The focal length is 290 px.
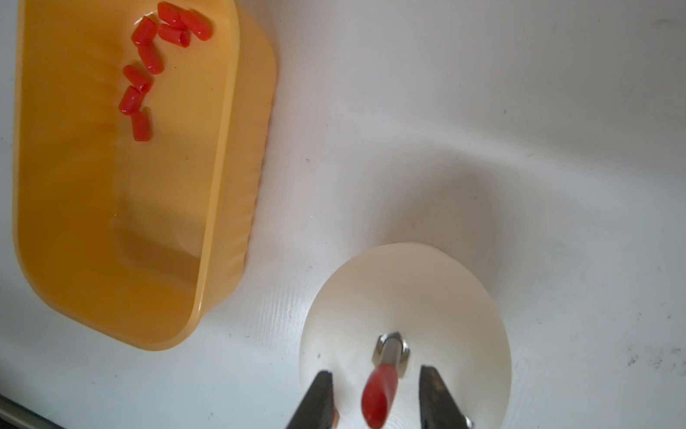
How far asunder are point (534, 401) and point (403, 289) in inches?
6.73

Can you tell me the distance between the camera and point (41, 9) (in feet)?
0.732

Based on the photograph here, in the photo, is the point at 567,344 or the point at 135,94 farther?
the point at 135,94

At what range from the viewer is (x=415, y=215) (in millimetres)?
219

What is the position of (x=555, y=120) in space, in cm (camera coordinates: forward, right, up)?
(18.6, 14.4, 5.9)

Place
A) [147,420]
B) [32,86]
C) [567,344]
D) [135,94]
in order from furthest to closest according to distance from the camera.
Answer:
[147,420] → [135,94] → [32,86] → [567,344]

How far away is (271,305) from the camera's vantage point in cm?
26.6

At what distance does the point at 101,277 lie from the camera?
27.5cm

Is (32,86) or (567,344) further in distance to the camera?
(32,86)

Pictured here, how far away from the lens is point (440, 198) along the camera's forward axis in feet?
0.698

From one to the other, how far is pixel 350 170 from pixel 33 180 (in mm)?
237

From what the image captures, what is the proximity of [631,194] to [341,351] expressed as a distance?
0.689 ft

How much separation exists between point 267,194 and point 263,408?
0.189 meters

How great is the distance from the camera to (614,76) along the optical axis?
0.569 feet

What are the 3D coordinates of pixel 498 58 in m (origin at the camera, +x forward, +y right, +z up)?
(0.193, 0.107, 0.100)

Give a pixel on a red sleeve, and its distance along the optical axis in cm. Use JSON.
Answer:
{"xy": [376, 395], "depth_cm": 8.7}

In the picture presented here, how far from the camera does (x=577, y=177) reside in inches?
7.27

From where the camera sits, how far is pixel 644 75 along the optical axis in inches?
6.64
